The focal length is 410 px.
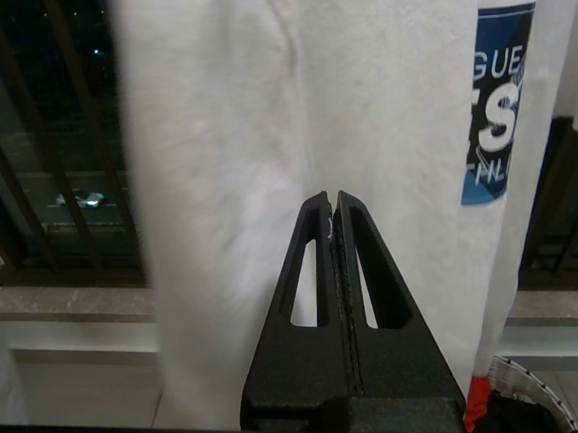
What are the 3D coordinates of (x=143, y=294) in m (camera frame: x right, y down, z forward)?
(-0.438, 0.234, 1.232)

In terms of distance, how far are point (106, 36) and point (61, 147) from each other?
1.115ft

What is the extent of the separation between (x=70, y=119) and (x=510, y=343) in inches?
52.94

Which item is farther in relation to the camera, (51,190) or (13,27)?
(51,190)

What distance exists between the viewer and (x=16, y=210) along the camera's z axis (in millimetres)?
1181

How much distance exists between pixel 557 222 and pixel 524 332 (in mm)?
356

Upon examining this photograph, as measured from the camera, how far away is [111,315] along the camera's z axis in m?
1.202

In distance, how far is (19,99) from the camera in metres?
0.938

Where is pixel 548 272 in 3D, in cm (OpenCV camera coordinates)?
(73.9, 16.0, 114.6)

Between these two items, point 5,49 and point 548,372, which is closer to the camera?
point 5,49

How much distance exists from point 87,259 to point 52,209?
0.187 meters

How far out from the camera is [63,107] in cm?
94.2

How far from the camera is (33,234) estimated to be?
4.065 ft

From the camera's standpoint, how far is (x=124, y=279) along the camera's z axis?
1.257 meters

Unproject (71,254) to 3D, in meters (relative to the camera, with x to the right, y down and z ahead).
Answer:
(-0.668, 0.116, 1.263)

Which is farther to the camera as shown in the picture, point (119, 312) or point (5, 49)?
point (119, 312)

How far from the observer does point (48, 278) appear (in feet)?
4.204

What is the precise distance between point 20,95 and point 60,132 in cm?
11.1

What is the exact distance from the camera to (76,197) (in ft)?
3.665

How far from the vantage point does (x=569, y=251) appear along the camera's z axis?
1075 mm

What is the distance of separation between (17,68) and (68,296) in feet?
2.222
